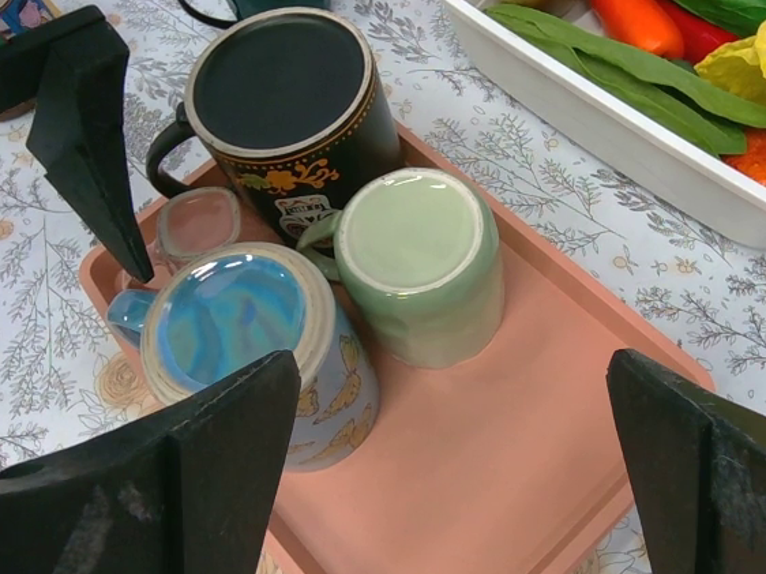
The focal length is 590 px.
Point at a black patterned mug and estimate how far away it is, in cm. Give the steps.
Pixel: (282, 109)
Edges: (210, 45), (331, 212)
Size in pixels = √((331 − 210)² + (212 − 45)²) = 206 px
True size ≈ 11.1 cm
Distance from the camera = focal length × true size ÷ size in pixels = 590 × 11.1 ÷ 206 = 31.8 cm
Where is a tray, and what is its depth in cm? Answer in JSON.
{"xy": [455, 518], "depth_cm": 31.6}
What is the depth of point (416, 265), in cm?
28.2
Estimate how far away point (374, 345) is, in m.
0.359
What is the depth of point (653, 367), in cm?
12.6
